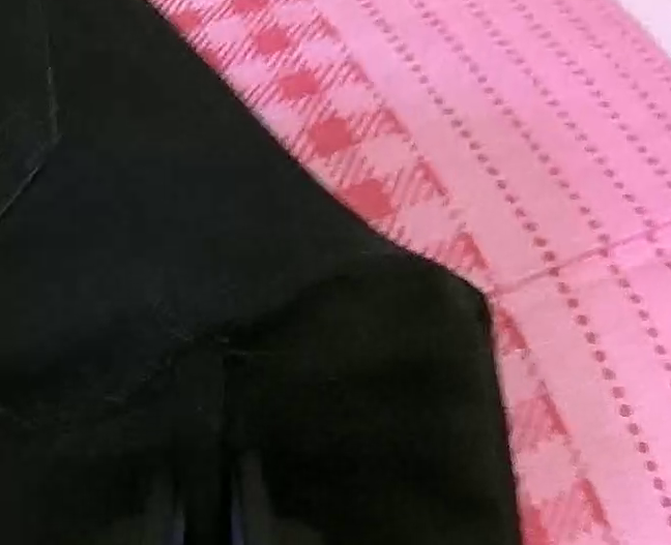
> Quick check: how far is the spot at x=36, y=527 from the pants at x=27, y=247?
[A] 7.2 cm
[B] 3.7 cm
A
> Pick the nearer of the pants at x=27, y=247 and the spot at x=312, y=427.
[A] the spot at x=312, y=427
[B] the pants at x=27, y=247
A
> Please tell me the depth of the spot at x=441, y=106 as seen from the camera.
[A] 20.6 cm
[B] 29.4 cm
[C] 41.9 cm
A
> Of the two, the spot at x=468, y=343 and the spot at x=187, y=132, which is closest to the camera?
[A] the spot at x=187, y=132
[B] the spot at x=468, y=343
B
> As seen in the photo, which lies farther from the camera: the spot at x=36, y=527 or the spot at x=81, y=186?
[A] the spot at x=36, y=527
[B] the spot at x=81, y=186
B
